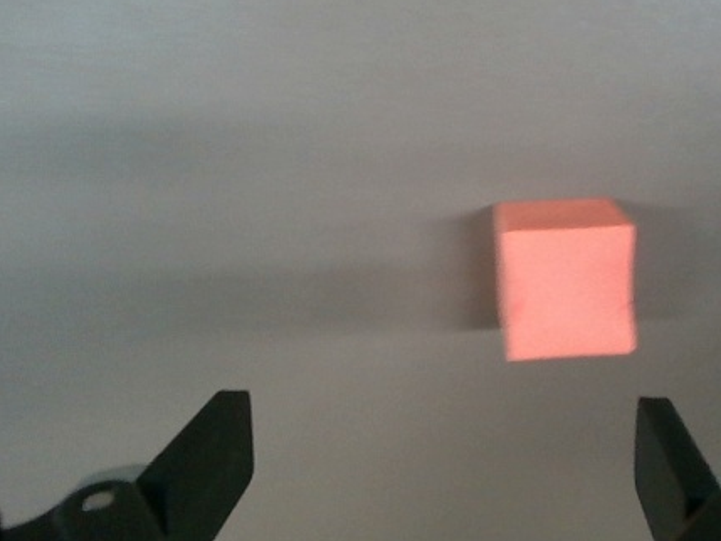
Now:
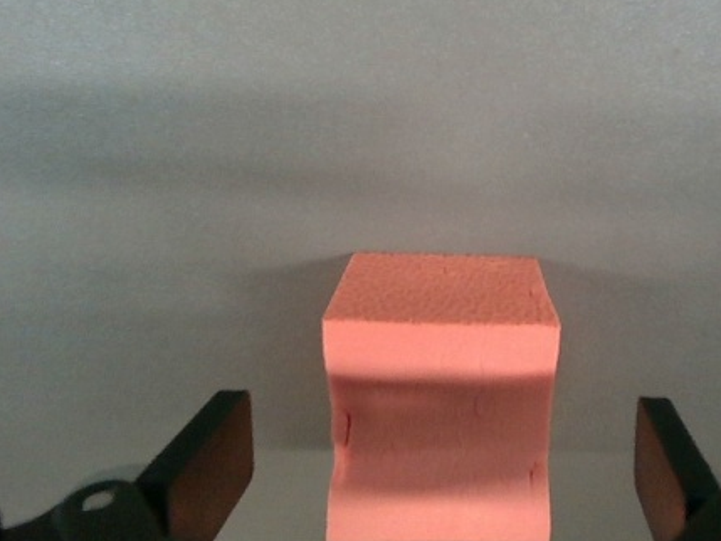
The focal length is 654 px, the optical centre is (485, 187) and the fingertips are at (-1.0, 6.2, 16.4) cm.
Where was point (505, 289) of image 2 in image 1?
[594, 213]
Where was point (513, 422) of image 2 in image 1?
[607, 285]
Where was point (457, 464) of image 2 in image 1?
[578, 310]
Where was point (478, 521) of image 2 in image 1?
[591, 342]
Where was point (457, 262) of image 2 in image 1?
[562, 203]
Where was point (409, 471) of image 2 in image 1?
[551, 316]
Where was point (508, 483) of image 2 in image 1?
[607, 319]
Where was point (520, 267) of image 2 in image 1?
[601, 203]
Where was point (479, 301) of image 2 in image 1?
[582, 220]
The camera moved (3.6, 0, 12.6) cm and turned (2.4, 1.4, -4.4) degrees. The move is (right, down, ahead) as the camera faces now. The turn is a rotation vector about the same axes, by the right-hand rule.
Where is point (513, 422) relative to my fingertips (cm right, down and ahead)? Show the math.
Same point in image 1: (607, 285)
Lens distortion: small
Without the rotation = (607, 285) rotated by (-2.4, -1.4, 4.4) degrees = (582, 321)
Shift in y = 321 - 422 = -101 px
Pixels from centre = 321 - 187 = 134 px
Depth = (focal length * move down - pixels from centre * move ahead) / shift = (654 * 0 - 134 * 12.6) / (-101) = (0 - 1688.4) / (-101) = -1688.4 / (-101) = 16.7 cm
Right of the camera = (x - centre x) * depth / focal length = (513 - 485) * 16.7 / 654 = 0.7 cm
Down from the camera = (y - centre y) * depth / focal length = (422 - 187) * 16.7 / 654 = 6.0 cm
From the fingertips = (right, down, depth) - fingertips = (0.7, 6.0, 16.7) - (-1.0, 6.2, 16.4) = (1.7, -0.2, 0.3) cm
Would closing now pinch that exact spot? yes
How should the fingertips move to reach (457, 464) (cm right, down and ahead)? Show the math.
Same point in image 1: (578, 310)
Lens distortion: small
Without the rotation = (578, 310) rotated by (-2.4, -1.4, 4.4) degrees = (552, 344)
Shift in y = 344 - 464 = -120 px
Pixels from centre = 344 - 187 = 157 px
Depth = (focal length * move down - pixels from centre * move ahead) / shift = (654 * 0 - 157 * 12.6) / (-120) = (0 - 1978.2) / (-120) = -1978.2 / (-120) = 16.5 cm
Right of the camera = (x - centre x) * depth / focal length = (457 - 485) * 16.5 / 654 = -0.7 cm
Down from the camera = (y - centre y) * depth / focal length = (464 - 187) * 16.5 / 654 = 7.0 cm
From the fingertips = (right, down, depth) - fingertips = (-0.7, 7.0, 16.5) - (-1.0, 6.2, 16.4) = (0.3, 0.8, 0.1) cm
Would closing now pinch that exact spot? yes
